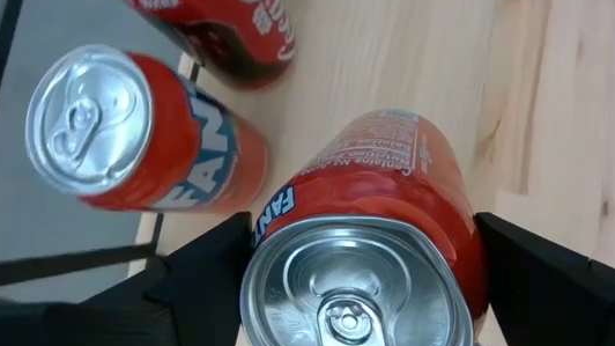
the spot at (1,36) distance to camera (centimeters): 144.5
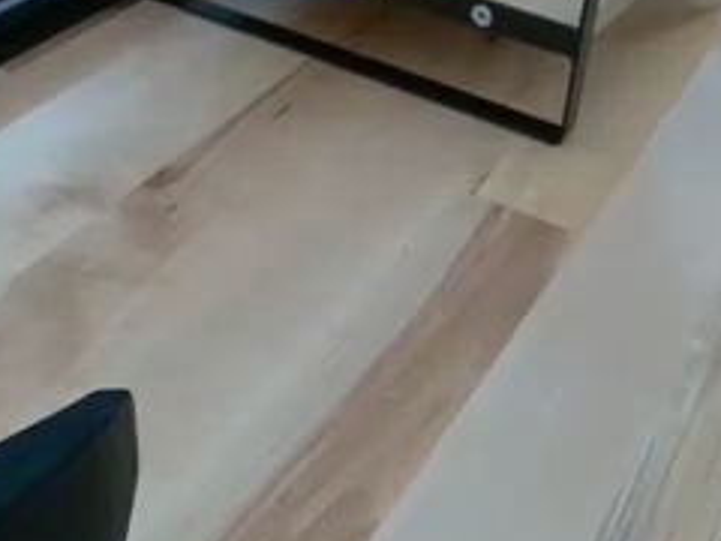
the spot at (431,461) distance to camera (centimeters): 23.7
